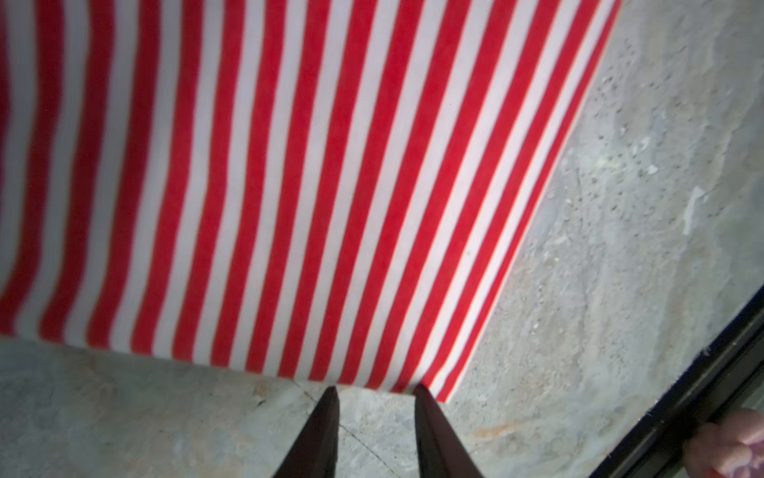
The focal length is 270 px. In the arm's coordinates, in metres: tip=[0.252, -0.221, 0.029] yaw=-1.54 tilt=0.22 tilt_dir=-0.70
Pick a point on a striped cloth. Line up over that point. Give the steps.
Striped cloth: at (274, 178)
Spot straight below the gripper: (365, 343)
Error right in the image: about -0.029 m
Error up in the image: about 0.070 m
Image right, in the arm's axes = (cos(yaw), sin(yaw)) = (cos(-1.54), sin(-1.54)) = (0.031, -1.000)
Image up, in the arm's axes = (-sin(yaw), cos(yaw)) = (1.000, 0.031)
Move = error right * image right + error up * image up = -0.029 * (0.031, -1.000) + 0.070 * (1.000, 0.031) = (0.069, 0.031) m
Goal = tip + move = (0.252, -0.221) + (0.069, 0.031) = (0.321, -0.190) m
Length of the move = sqrt(0.069^2 + 0.031^2) = 0.076 m
Already lined up (within 0.02 m)? 0.076 >= 0.02, so no
